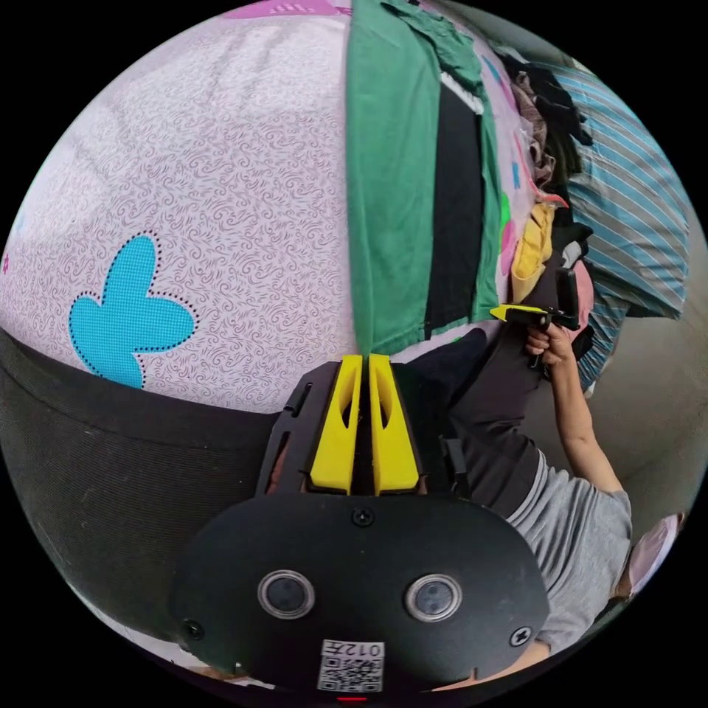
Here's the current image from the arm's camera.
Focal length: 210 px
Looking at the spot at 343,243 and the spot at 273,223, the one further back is the spot at 343,243.
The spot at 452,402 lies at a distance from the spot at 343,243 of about 35.2cm.
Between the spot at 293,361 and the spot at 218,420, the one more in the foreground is the spot at 218,420.
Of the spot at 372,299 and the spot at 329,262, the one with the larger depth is the spot at 372,299.
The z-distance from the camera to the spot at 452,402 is 38.2cm.
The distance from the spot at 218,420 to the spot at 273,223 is 13.7cm.
